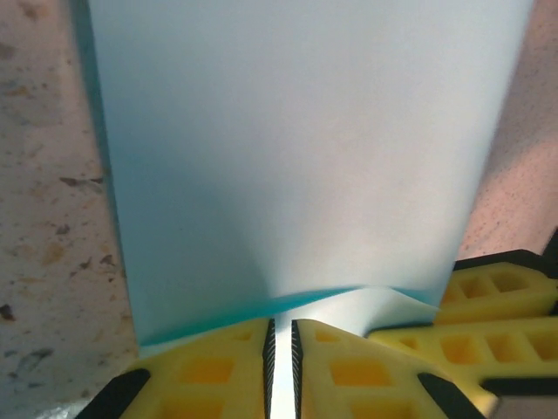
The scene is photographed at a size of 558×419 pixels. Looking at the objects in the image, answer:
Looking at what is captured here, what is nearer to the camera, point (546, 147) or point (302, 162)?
point (302, 162)

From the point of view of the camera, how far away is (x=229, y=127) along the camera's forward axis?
2.86 inches

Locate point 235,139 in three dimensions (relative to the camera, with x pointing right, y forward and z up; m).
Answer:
(-0.009, 0.074, 0.015)

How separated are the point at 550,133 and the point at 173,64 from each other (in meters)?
0.30

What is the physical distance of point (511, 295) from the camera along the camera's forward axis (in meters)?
0.11

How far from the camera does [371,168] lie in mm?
103

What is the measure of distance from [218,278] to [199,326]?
0.54 inches

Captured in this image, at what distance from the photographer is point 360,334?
120 millimetres

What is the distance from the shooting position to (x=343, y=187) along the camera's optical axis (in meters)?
0.10

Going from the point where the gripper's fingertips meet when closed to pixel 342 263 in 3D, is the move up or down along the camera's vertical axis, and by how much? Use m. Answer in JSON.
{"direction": "up", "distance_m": 0.017}

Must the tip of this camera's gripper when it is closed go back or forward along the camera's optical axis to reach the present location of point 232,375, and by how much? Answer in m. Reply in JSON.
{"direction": "back", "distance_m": 0.031}

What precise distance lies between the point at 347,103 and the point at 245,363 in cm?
6.8

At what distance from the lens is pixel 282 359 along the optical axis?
109mm

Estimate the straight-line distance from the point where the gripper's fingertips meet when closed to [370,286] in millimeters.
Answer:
41

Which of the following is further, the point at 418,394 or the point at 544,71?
the point at 544,71

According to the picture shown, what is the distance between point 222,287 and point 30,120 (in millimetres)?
53

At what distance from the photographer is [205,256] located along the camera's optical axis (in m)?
0.08

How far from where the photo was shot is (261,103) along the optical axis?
7.5 cm

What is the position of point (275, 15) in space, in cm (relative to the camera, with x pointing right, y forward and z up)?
(-0.1, 7.0, 4.0)

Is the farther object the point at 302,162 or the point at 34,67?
the point at 302,162

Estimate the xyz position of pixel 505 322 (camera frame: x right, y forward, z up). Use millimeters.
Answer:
(70, 104, -35)

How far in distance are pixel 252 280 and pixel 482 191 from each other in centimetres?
17.1

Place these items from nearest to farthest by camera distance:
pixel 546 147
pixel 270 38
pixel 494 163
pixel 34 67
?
pixel 34 67
pixel 270 38
pixel 494 163
pixel 546 147

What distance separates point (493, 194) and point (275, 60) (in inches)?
7.88

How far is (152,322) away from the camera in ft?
0.26

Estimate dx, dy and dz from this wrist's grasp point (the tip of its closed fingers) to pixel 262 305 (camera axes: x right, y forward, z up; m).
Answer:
(-0.006, 0.002, 0.007)

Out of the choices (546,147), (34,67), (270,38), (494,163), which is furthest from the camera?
(546,147)
